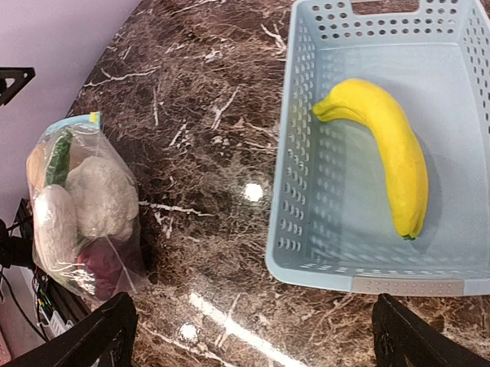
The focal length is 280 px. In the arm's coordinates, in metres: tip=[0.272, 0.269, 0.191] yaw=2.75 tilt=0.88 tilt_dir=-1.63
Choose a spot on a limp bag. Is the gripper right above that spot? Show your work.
Limp bag: at (82, 184)
Spot straight below the gripper: (324, 287)
Offset right in the image ~ -0.221 m
Offset up in the image ~ 0.097 m
Image right, in the arm's axes = (cos(yaw), sin(yaw)) = (cos(2.75), sin(2.75)) = (-0.924, 0.382)
Image up, in the arm's axes = (-sin(yaw), cos(yaw)) = (-0.382, -0.924)
Move = offset right * image right + offset up * image up = -0.221 * (-0.924, 0.382) + 0.097 * (-0.382, -0.924) = (0.167, -0.174) m
New position = tip + move = (0.272, 0.269) + (0.167, -0.174) = (0.439, 0.095) m
Length of the move = sqrt(0.167**2 + (-0.174)**2) = 0.241 m
Lined up (within 0.02 m)? 0.241 >= 0.02, so no
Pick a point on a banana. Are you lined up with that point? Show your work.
Banana: at (355, 100)
Spot straight below the gripper: (324, 287)
Offset right in the image ~ 0.052 m
Offset up in the image ~ 0.158 m
Image right, in the arm's axes = (cos(yaw), sin(yaw)) = (cos(2.75), sin(2.75)) = (-0.924, 0.382)
Image up, in the arm's axes = (-sin(yaw), cos(yaw)) = (-0.382, -0.924)
Move = offset right * image right + offset up * image up = 0.052 * (-0.924, 0.382) + 0.158 * (-0.382, -0.924) = (-0.108, -0.126) m
New position = tip + move = (0.272, 0.269) + (-0.108, -0.126) = (0.164, 0.143) m
Length of the move = sqrt((-0.108)**2 + (-0.126)**2) = 0.166 m
Lined up (within 0.02 m)? 0.166 >= 0.02, so no
